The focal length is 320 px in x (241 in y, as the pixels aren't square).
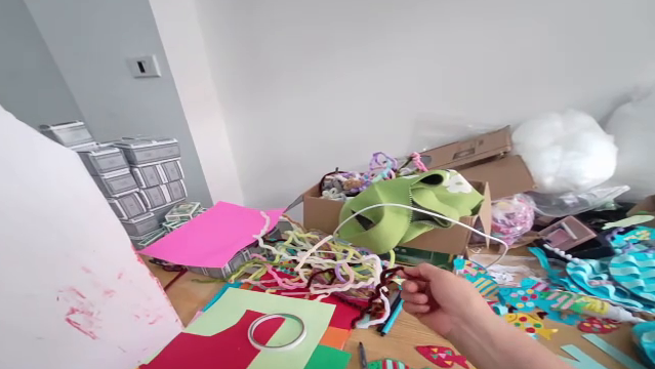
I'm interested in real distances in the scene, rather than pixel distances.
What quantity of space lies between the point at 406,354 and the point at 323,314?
0.139 m

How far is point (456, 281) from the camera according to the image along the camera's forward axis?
31.2cm

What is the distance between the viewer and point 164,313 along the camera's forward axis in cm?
41.1

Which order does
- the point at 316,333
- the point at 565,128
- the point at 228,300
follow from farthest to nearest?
the point at 565,128, the point at 228,300, the point at 316,333

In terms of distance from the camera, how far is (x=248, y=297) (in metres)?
0.521

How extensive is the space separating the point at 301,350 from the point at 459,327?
0.234 meters

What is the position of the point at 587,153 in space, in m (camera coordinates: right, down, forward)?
(0.576, -0.083, 0.783)

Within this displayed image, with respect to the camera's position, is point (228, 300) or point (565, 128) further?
point (565, 128)

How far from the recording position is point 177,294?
556 mm

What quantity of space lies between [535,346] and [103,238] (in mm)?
447

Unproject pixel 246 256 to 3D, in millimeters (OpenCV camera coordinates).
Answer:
(-164, 190, 619)

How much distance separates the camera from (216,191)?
1.336 m

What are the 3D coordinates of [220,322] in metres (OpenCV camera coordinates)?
(-0.173, 0.291, 0.461)

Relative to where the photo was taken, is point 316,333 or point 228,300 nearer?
point 316,333

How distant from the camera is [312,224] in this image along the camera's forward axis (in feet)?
2.114

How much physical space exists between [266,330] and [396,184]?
0.353 meters

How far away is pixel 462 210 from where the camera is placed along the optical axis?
20.61 inches

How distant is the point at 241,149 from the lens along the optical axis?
1.423m

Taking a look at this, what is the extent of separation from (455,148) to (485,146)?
10.2 centimetres

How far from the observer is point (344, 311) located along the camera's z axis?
1.560 ft

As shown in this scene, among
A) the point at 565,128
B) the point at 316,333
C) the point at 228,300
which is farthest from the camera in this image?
the point at 565,128

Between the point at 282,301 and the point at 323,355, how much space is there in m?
0.146
